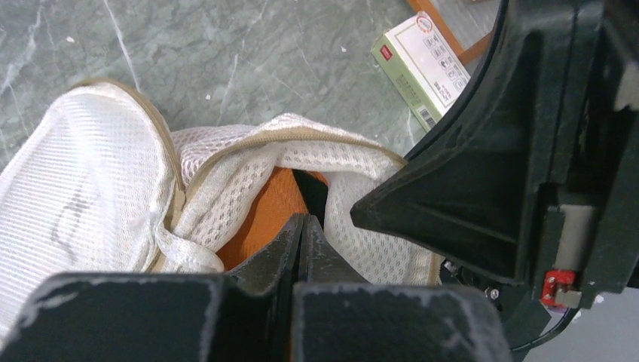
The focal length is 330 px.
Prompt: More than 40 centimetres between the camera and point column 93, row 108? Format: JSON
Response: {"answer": false}

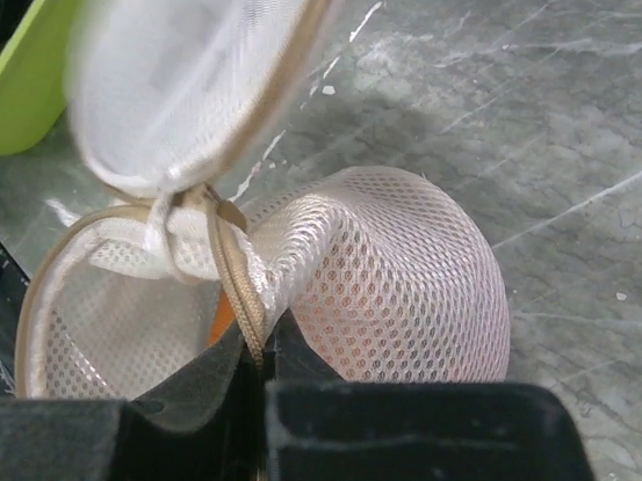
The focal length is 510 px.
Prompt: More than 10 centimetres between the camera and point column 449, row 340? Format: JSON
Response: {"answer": true}

